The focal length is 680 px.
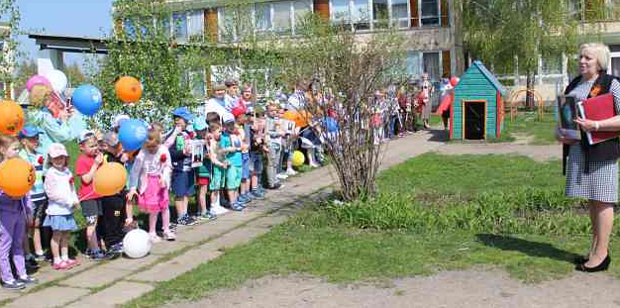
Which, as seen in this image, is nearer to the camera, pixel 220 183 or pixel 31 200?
pixel 31 200

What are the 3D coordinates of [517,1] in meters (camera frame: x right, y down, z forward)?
(8.70, -6.40, 28.30)

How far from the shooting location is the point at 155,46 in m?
9.94

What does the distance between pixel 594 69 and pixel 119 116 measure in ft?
20.2

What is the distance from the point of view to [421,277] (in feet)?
20.3

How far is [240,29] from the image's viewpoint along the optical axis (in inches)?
880

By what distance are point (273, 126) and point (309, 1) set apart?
24678 mm

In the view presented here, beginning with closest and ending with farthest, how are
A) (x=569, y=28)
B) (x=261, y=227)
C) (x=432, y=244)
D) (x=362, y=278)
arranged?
1. (x=362, y=278)
2. (x=432, y=244)
3. (x=261, y=227)
4. (x=569, y=28)

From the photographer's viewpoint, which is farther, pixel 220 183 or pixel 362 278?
pixel 220 183

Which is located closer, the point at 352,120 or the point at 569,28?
the point at 352,120

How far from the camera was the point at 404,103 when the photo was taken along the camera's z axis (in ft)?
66.0

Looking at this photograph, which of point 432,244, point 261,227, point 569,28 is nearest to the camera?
point 432,244

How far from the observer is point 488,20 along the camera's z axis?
2989 cm

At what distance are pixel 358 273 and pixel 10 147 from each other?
3.55m

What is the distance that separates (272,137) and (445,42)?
22680mm

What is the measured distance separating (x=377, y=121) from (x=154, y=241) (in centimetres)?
339

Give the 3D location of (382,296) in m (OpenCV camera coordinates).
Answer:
(0.62, 1.21, 5.71)

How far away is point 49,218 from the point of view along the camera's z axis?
701 cm

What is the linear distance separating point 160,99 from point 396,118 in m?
10.8

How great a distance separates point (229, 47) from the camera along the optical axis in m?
17.7

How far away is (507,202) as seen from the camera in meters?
9.00

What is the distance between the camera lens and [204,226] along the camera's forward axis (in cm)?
889

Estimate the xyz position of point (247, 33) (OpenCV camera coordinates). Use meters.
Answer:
(-2.03, -3.89, 21.78)
